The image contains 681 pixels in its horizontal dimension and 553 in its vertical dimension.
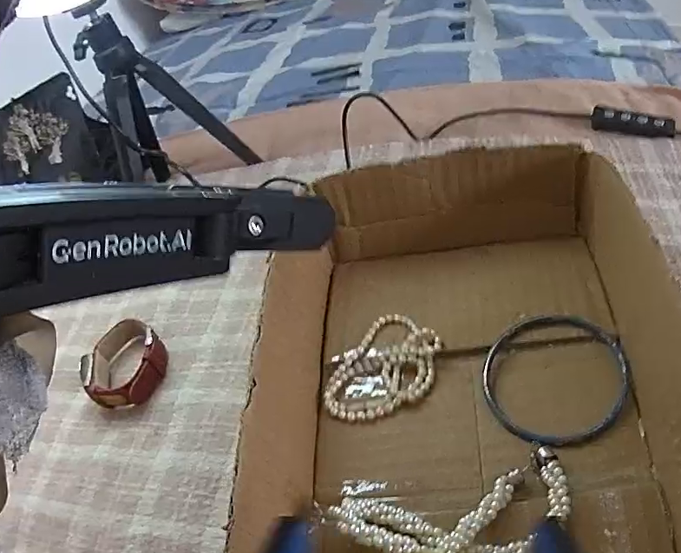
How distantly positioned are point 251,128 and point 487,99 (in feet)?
0.754

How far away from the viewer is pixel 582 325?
24.7 centimetres

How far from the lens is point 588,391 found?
0.226 meters

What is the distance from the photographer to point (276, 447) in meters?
0.210

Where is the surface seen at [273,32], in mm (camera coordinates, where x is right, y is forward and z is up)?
(-122, 831, 413)

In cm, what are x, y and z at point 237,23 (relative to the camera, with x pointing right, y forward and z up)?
(-21.5, 96.4, 50.8)

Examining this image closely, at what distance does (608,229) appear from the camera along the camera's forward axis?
0.253 meters

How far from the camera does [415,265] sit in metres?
0.313

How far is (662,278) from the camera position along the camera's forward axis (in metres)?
0.195

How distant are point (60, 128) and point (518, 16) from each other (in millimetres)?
591

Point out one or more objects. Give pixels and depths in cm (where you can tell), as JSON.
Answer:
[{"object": "white pearl necklace", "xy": [380, 370]}, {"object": "pearl strand", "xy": [474, 518]}, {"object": "brown leather watch", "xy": [126, 363], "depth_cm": 33.1}, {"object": "dark ring bangle", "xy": [556, 377]}]

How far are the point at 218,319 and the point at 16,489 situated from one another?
0.180m

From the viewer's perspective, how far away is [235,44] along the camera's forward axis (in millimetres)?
836

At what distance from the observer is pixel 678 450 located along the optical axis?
0.565 ft

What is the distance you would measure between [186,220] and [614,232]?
0.219m

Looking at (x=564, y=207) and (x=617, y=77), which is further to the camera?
(x=617, y=77)

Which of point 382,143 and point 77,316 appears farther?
point 382,143

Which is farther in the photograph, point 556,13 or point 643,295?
point 556,13
